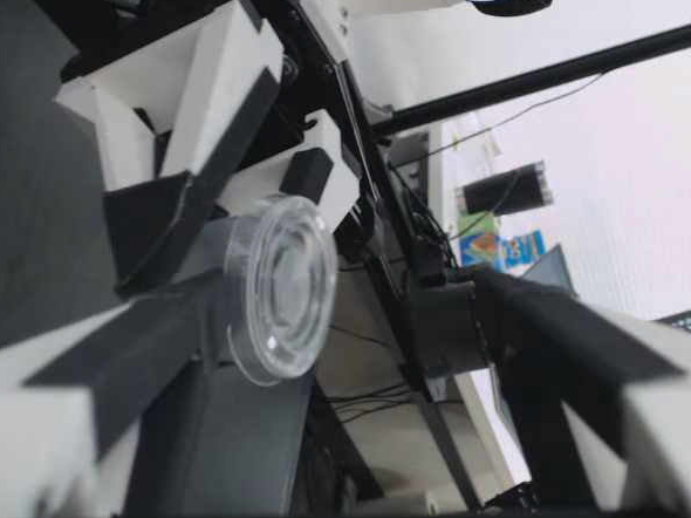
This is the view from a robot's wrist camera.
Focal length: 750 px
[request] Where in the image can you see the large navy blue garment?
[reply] no large navy blue garment visible
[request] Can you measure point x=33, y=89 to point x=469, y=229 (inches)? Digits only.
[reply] 39.6
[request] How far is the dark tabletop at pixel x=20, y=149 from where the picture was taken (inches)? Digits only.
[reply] 12.0
